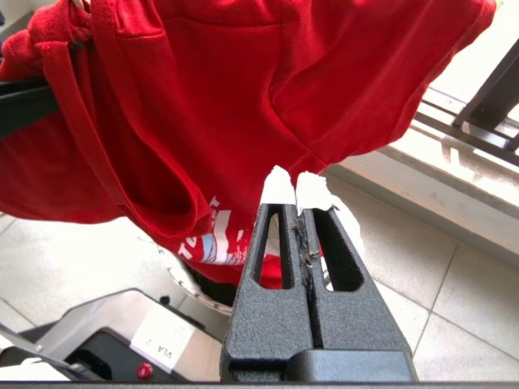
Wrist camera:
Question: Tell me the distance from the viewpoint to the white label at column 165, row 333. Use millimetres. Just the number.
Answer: 717

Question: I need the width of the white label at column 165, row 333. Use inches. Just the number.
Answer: 4

